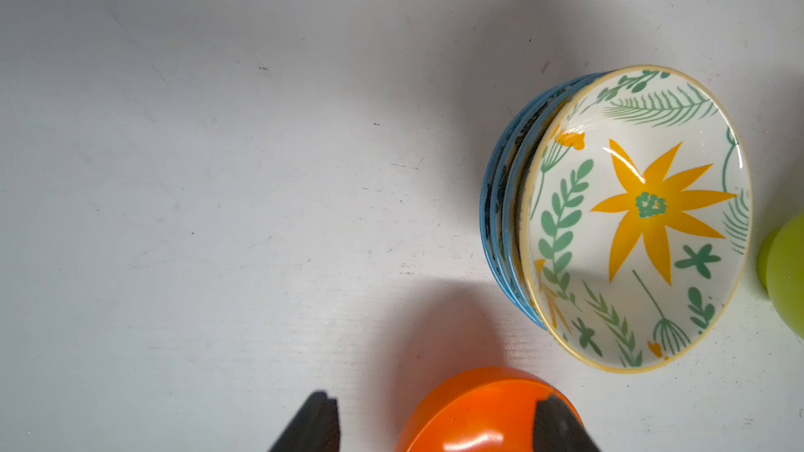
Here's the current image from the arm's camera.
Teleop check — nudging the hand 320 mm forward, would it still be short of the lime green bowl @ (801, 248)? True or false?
False.
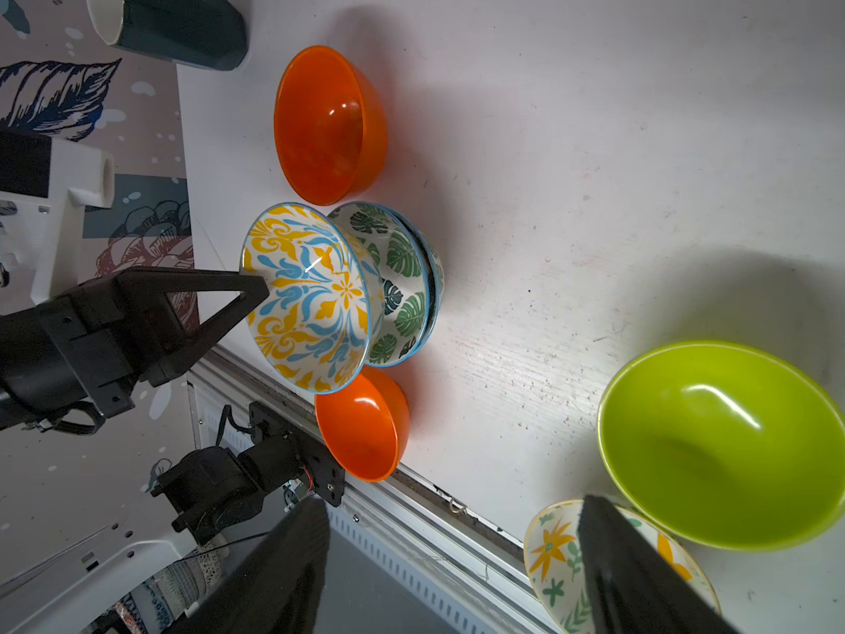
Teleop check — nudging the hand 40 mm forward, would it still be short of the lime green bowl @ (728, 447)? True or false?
True.
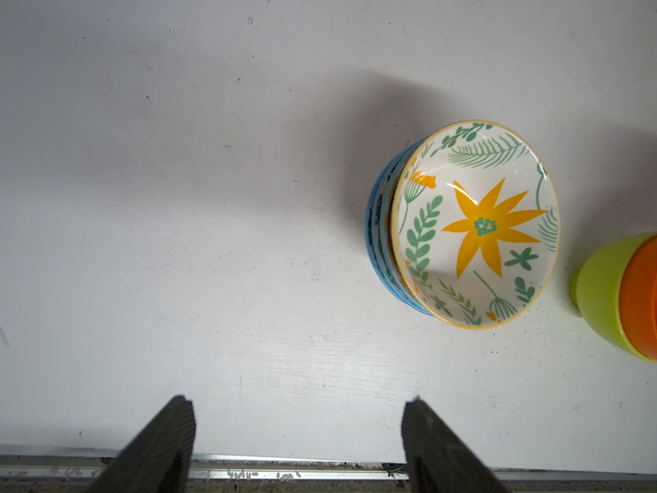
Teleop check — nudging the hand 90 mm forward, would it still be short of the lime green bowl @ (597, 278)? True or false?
True.
